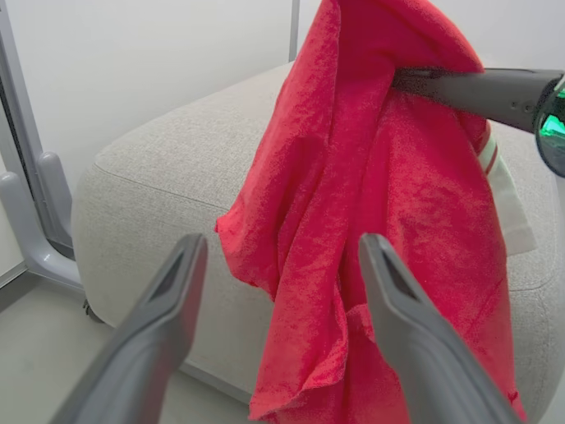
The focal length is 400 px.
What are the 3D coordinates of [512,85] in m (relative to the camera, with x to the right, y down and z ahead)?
(0.094, -0.052, 0.160)

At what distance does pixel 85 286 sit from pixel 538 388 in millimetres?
530

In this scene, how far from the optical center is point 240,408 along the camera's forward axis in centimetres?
56.6

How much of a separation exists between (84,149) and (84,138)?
0.068ft

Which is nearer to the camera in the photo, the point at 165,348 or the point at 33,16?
the point at 165,348

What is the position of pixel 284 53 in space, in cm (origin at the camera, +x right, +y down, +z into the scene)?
(0.7, -57.3, 145.9)

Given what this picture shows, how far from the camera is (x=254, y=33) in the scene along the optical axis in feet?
4.03

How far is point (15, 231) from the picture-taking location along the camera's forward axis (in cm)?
67.4

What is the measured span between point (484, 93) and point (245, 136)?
0.33 m

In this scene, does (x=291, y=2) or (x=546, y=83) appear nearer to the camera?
(x=546, y=83)

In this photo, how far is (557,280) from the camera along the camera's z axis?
324 millimetres

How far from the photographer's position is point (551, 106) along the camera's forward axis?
0.15m

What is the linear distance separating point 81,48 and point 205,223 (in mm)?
515

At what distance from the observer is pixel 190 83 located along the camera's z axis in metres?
1.02

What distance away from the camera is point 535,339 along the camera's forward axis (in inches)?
11.94

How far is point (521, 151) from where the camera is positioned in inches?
19.07

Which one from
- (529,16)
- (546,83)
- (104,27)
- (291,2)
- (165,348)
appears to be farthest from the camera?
(291,2)

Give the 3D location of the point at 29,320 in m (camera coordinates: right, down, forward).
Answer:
(-0.440, 0.189, 0.695)

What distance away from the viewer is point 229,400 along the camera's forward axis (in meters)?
0.58

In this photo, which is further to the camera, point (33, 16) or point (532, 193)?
point (33, 16)

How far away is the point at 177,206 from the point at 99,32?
0.51m

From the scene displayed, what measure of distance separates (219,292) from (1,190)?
18.03 inches

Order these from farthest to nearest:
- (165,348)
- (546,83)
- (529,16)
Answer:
(529,16) > (546,83) > (165,348)
